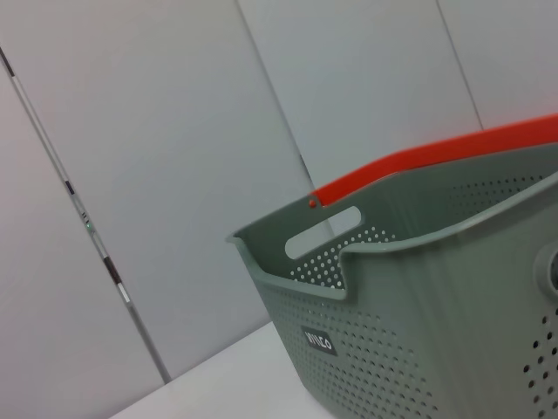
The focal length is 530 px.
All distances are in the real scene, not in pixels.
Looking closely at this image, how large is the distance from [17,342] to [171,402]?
229 millimetres

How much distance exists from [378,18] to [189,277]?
461 mm

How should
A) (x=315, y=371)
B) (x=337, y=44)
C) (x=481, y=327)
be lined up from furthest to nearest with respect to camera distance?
(x=337, y=44) → (x=315, y=371) → (x=481, y=327)

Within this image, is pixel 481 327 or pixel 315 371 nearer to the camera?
pixel 481 327

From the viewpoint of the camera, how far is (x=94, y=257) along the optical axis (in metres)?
0.77

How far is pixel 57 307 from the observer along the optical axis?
2.466ft

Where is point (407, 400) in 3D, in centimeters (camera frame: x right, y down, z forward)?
(8.1, 12.4, 35.0)

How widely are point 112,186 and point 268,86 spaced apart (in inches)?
11.90

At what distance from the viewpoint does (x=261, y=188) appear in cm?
87.4

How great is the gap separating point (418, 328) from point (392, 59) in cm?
42.3

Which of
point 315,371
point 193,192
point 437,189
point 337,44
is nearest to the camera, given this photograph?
point 315,371

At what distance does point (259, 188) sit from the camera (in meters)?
0.87

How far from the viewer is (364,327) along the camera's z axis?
35.9 centimetres

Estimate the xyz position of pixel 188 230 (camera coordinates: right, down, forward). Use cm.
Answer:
(-14.9, 3.1, 82.5)

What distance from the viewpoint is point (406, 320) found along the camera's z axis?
1.019 ft

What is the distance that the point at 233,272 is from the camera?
2.788ft

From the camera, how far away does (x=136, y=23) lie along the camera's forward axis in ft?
2.64

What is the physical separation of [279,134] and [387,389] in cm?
58.5

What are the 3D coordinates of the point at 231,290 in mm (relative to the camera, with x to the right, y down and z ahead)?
(-85, 127, 847)

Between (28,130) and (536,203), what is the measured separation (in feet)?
2.24

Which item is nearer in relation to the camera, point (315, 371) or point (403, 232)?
point (315, 371)

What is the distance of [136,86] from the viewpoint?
0.80 m

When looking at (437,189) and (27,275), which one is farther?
(27,275)
